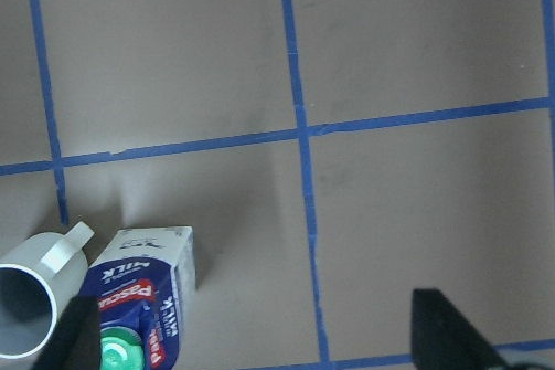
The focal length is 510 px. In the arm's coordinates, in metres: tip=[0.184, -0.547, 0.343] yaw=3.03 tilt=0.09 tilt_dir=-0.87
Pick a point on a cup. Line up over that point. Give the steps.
Cup: pixel (14, 300)
Where the gripper would land: (250, 166)
Error right in the picture: about -0.226 m
Error up in the picture: about -0.123 m
Picture right, in the arm's axes = (cos(yaw), sin(yaw)) = (cos(3.03), sin(3.03)) = (-0.994, 0.111)
Picture up, in the arm's axes = (-sin(yaw), cos(yaw)) = (-0.111, -0.994)
Move = error right * picture right + error up * picture up = -0.226 * (-0.994, 0.111) + (-0.123) * (-0.111, -0.994) = (0.238, 0.097) m
Target = tip + move = (0.184, -0.547) + (0.238, 0.097) = (0.422, -0.450) m
Distance to move = sqrt(0.238^2 + 0.097^2) = 0.257 m
Lined up already (within 0.02 m)? 0.257 >= 0.02, so no
